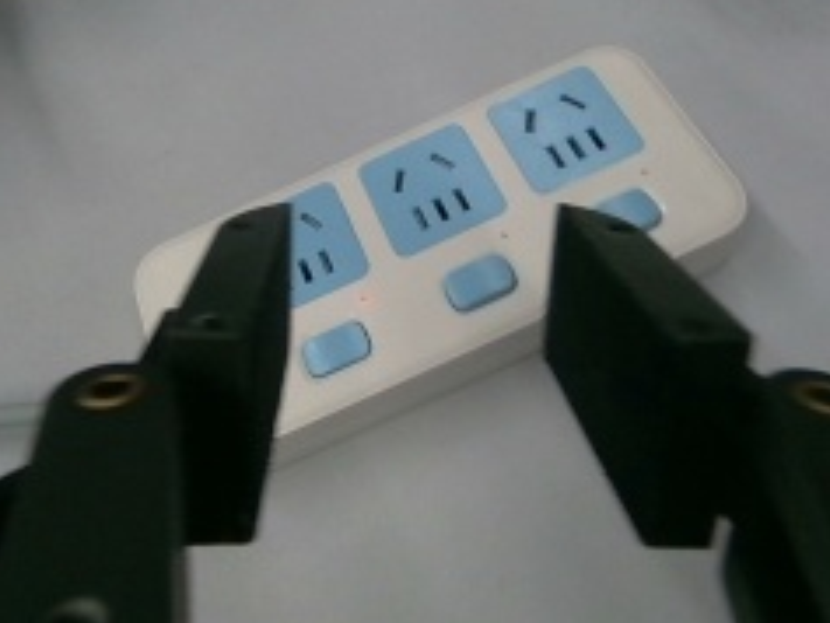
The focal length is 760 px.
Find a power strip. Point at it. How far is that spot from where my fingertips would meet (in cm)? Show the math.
Where the fingertips would meet: pixel (405, 250), depth ≈ 11.2 cm
Power strip: pixel (422, 236), depth ≈ 21.4 cm
Forward = object depth - fingertip depth = 21.4 - 11.2 = 10.2 cm
Right of the fingertips ≈ 1.3 cm
Down from the fingertips ≈ 0.2 cm
Straight-line distance = √(forward² + right² + down²) = √(10.2² + 1.3² + 0.2²) = 10.3 cm
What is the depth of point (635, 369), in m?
0.080
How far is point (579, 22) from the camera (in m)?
0.276
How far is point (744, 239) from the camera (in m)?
0.224
